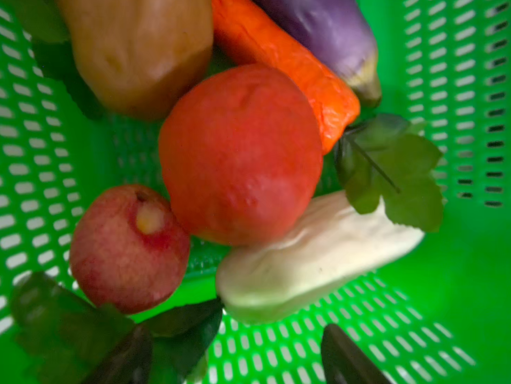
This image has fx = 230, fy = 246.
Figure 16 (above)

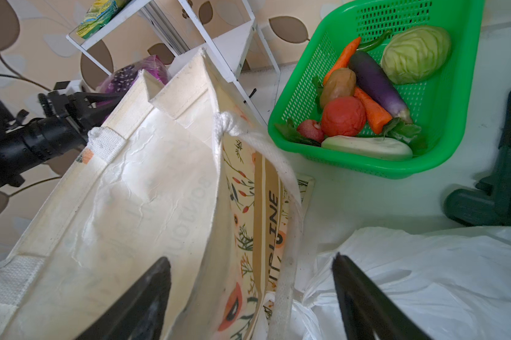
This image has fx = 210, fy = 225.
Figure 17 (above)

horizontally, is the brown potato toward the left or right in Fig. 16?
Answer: left
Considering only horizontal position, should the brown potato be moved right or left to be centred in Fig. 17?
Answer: left
